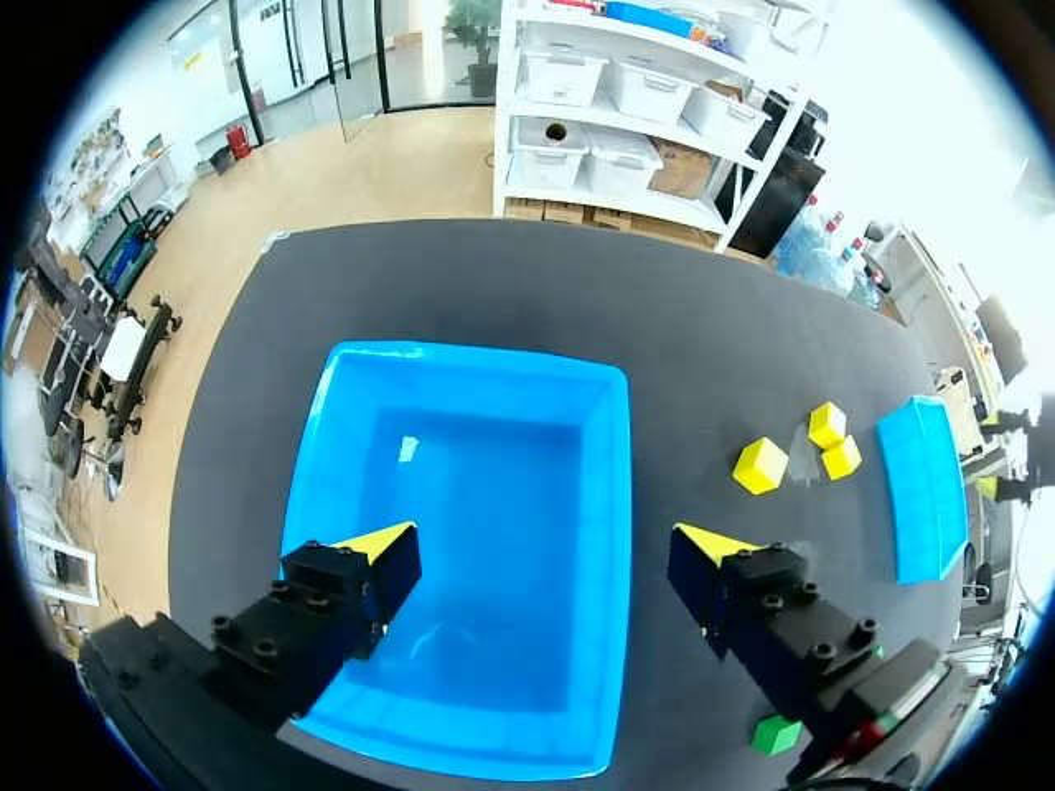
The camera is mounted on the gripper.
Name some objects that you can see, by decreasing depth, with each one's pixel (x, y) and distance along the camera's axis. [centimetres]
cardboard box: [620, 221], 144.7 cm
white storage shelf: [703, 213], 141.1 cm
cardboard box: [553, 211], 140.6 cm
cardboard box: [516, 208], 138.5 cm
cardboard box: [684, 172], 127.8 cm
plastic water bottle: [808, 216], 125.3 cm
white plastic storage box: [620, 162], 114.3 cm
white plastic storage box: [548, 154], 111.0 cm
white storage shelf: [602, 111], 91.0 cm
yellow cube: [828, 421], 25.1 cm
small blue plastic tray: [511, 468], 23.1 cm
yellow cube: [760, 467], 22.5 cm

